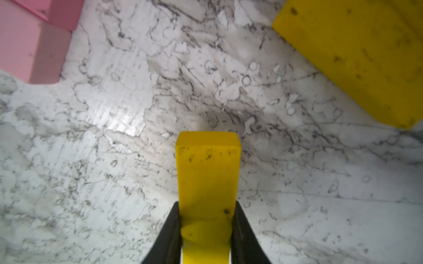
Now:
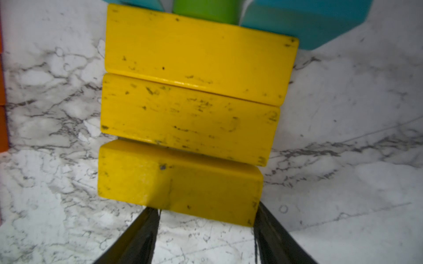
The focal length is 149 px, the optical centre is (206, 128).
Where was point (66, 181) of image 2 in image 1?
[175, 64]
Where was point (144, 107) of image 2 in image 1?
[349, 12]
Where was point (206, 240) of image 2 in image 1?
[287, 183]
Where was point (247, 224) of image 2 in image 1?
moved
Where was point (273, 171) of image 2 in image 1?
[380, 143]
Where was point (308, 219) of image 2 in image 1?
[379, 194]
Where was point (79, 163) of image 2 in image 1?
[203, 49]
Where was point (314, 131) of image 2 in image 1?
out of view
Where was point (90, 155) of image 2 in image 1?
[220, 45]
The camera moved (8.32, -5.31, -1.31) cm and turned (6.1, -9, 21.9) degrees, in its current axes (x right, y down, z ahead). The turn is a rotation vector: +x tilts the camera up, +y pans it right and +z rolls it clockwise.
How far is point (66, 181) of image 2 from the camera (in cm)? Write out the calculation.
Match in image 1: (175, 64)
Lens distortion: small
Corrected for the turn = (175, 64) rotated by (-6.1, 9, -21.9) degrees = (182, 94)
Disparity in x = 182 - 66 = 116 px
Pixels from centre = 182 - 206 = -24 px
Depth = (focal length × move right - pixels from centre × move ahead) / disparity = (149 × 8.32 - (-24) × (-1.31)) / 116 = (1239.68 - 31.44) / 116 = 1208.24 / 116 = 10.4 cm
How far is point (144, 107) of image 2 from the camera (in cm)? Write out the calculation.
Match in image 1: (349, 12)
Lens distortion: small, but non-square pixels can throw off triangulation
Depth by eye ≈ 7.5 cm
